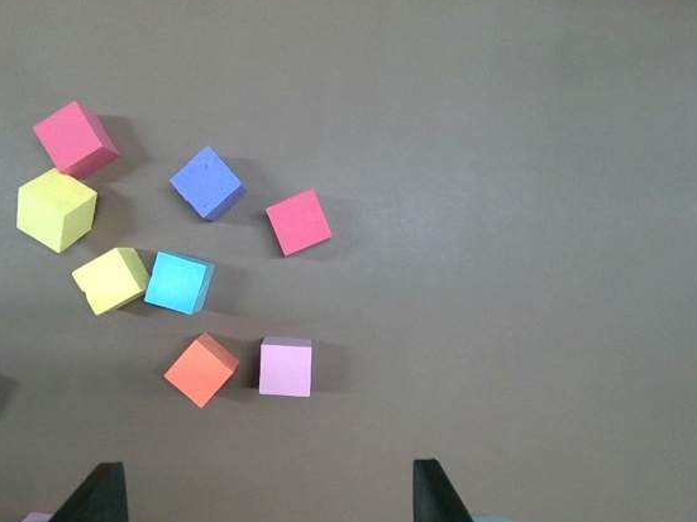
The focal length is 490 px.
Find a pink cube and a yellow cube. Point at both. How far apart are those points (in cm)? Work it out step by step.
Pink cube: pixel (79, 145), depth ≈ 55.9 cm
Yellow cube: pixel (56, 205), depth ≈ 54.5 cm
Difference across the image ≈ 7.3 cm
Depth difference = 55.9 − 54.5 = 1.4 cm
Total distance = √(difference across the image² + depth difference²) = √(7.3² + 1.4²) = 7.4 cm
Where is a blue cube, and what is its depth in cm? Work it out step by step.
Pixel: (211, 187)
Opposite edges: (190, 203), (228, 167)
Size in pixels = √((228 − 190)² + (203 − 167)²) = 52 px
True size ≈ 5.9 cm
Depth = focal length × true size ÷ size in pixels = 490 × 5.9 ÷ 52 = 55.6 cm
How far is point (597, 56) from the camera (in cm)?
59.7
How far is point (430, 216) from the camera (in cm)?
61.6
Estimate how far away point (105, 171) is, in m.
0.62
